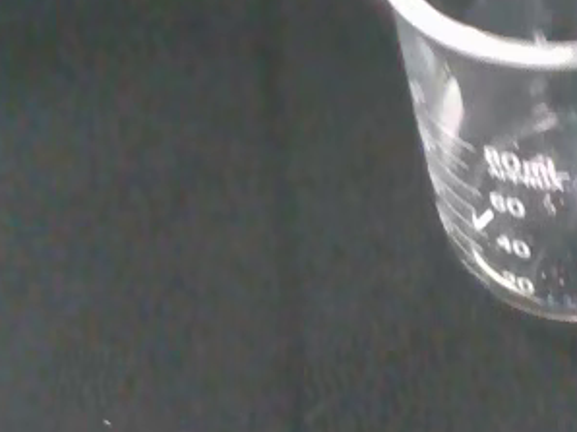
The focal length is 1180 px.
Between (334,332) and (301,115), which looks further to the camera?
(301,115)

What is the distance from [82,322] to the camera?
0.24 meters

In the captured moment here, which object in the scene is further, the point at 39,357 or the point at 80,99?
the point at 80,99

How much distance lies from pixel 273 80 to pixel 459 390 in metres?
0.09

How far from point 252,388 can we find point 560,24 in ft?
0.29

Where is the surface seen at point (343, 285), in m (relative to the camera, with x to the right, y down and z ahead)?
(0.011, 0.014, 0.231)

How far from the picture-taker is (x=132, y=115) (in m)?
0.27

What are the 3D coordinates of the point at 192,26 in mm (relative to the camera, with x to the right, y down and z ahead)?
(-22, -45, 277)

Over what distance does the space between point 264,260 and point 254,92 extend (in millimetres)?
44

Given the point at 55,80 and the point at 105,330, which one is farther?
the point at 55,80

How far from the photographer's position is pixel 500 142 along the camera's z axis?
0.18 metres

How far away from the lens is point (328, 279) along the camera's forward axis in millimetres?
233

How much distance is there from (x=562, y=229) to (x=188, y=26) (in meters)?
0.12

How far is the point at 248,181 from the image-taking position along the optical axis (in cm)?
25.0

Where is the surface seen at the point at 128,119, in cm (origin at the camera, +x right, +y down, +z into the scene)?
(-3.6, -2.2, 26.6)

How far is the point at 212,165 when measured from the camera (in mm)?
254

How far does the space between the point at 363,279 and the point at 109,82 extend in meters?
0.08

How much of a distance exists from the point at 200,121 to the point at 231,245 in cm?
3.4

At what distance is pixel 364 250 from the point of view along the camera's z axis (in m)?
0.23

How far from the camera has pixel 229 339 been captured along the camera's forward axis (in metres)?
0.23

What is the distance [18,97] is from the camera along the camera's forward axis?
277 mm
